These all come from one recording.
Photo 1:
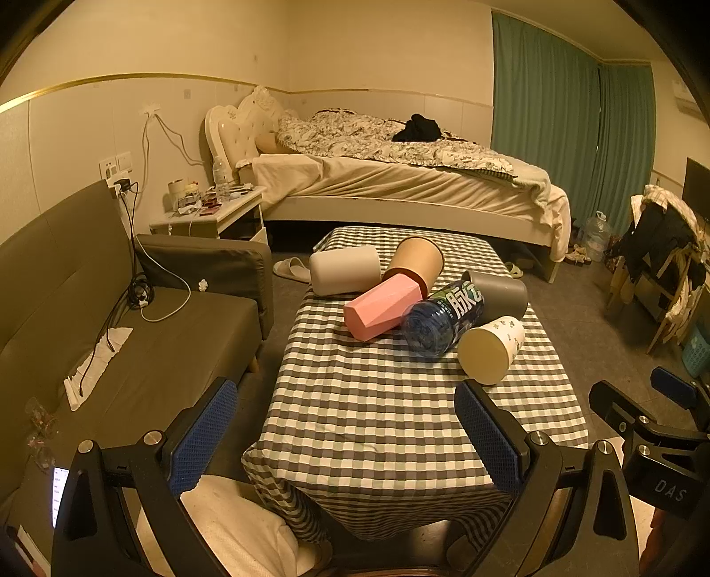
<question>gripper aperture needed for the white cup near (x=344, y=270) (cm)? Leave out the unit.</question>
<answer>7.1</answer>
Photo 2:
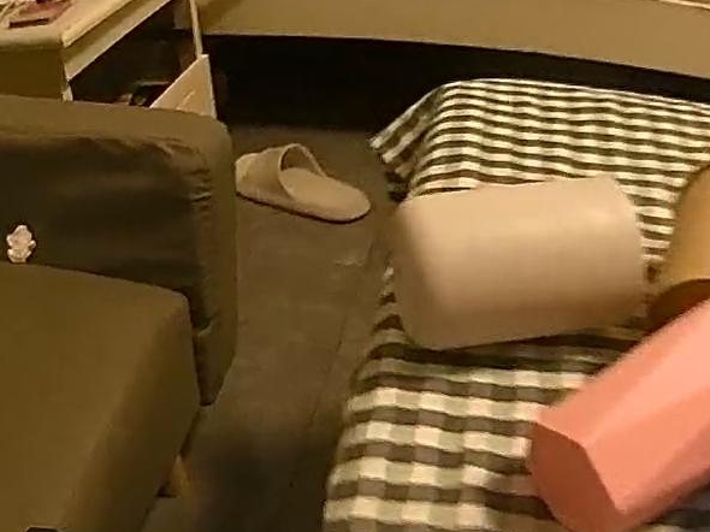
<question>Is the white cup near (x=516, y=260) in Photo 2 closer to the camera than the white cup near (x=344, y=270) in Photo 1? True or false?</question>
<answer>True</answer>
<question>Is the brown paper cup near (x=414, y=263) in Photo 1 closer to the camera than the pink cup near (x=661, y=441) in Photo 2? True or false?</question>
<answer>False</answer>
